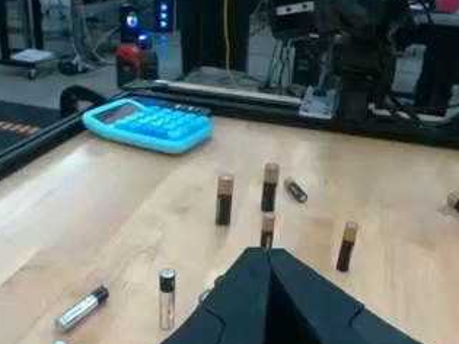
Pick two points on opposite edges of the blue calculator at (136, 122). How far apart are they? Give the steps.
Real span ≈ 16.9 cm
Opposite edges: (85, 113), (209, 135)
Span in the image = √((209 − 85)² + (135 − 113)²) = 126 px
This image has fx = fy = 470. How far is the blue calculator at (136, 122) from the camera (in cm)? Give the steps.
Depth = focal length × real span / span in the image = 470 × 16.9 / 126 = 63.0 cm
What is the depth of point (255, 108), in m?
0.75
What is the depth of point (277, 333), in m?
0.09
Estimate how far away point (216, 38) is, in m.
4.09
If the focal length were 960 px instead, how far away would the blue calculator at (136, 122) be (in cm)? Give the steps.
Depth = focal length × real span / span in the image = 960 × 16.9 / 126 = 128.8 cm
